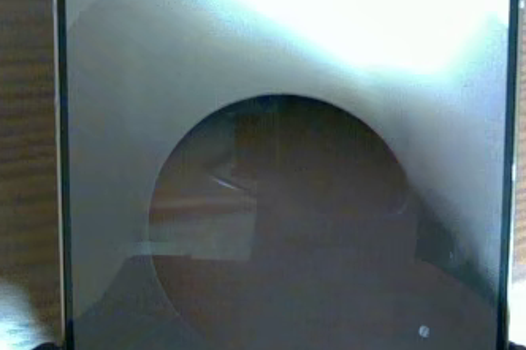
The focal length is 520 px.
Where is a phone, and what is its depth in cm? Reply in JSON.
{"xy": [287, 49], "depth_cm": 8.2}
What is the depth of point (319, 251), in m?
0.087
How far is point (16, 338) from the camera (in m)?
0.117
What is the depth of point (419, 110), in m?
0.083
